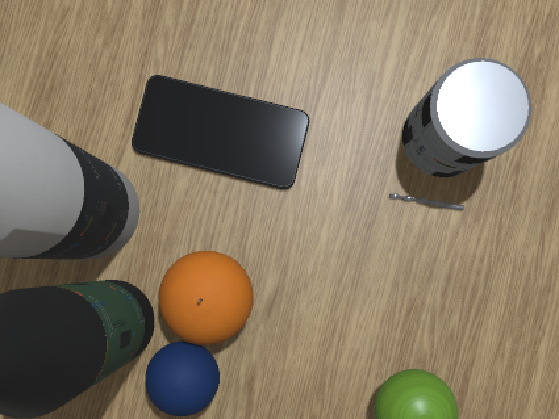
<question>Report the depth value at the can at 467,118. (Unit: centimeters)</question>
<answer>44.2 centimeters</answer>
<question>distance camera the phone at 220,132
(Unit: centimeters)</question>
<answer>54.5 centimeters</answer>
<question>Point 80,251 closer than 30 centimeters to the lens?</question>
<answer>No</answer>
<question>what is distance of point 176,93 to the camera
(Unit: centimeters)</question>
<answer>54.8 centimeters</answer>
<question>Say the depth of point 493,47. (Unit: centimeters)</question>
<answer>56.0 centimeters</answer>
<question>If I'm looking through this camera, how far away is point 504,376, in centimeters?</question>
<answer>53.4 centimeters</answer>
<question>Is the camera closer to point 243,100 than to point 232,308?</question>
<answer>No</answer>
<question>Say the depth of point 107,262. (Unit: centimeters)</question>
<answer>54.3 centimeters</answer>
